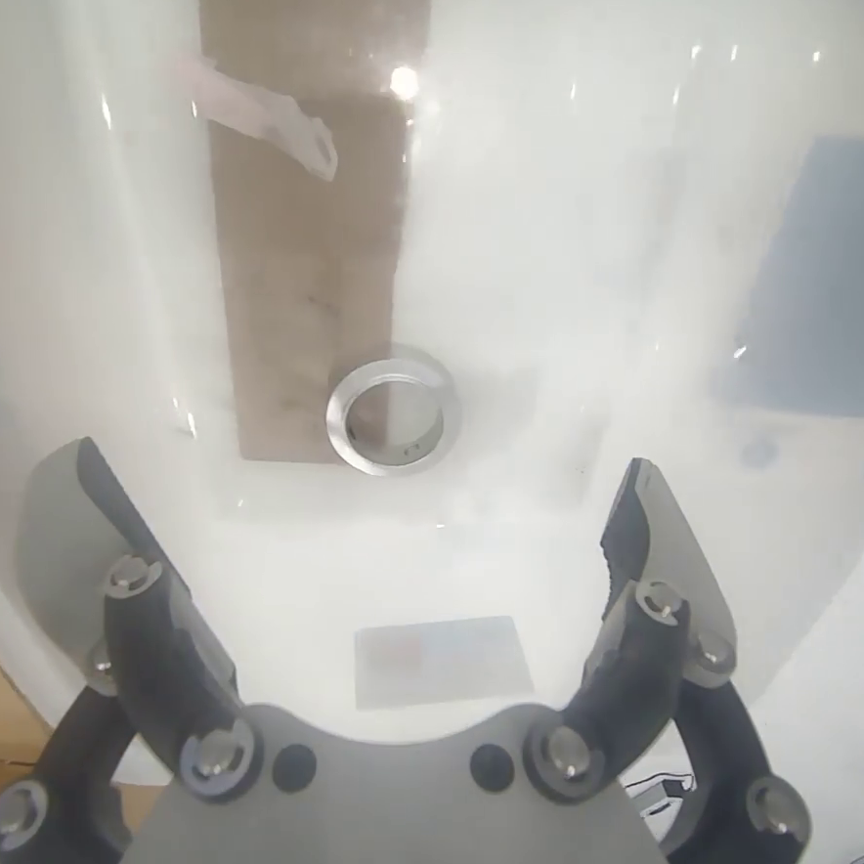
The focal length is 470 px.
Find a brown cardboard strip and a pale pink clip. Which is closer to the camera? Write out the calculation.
Brown cardboard strip: pixel (306, 272), depth ~ 15.7 cm
Pale pink clip: pixel (265, 119), depth ~ 13.3 cm
Depths: 13.3 < 15.7
Closer to the camera: pale pink clip
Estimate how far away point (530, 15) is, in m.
0.12
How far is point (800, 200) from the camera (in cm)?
14.4
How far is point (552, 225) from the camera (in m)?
0.15
